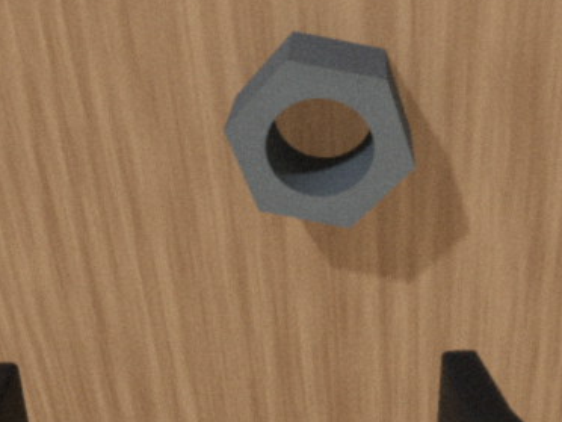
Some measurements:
between the spot at pixel x=531, y=120 and the spot at pixel x=328, y=312 which is further from camera
a. the spot at pixel x=328, y=312
b. the spot at pixel x=531, y=120
=> a
between the spot at pixel x=86, y=339 and the spot at pixel x=354, y=23 which is further from camera
a. the spot at pixel x=354, y=23
b. the spot at pixel x=86, y=339
=> b
Any idea how far the nut at x=311, y=176 is from the spot at pixel x=86, y=339?
a. 142 mm
b. 62 mm
c. 94 mm
d. 215 mm
=> c
Judging from the image, how far is the spot at pixel x=531, y=120 from the spot at pixel x=67, y=76?
a. 392 mm
b. 212 mm
c. 723 mm
d. 115 mm
=> d
distance camera the nut at x=311, y=176
a. 118 mm
b. 71 mm
c. 42 mm
d. 198 mm
=> d
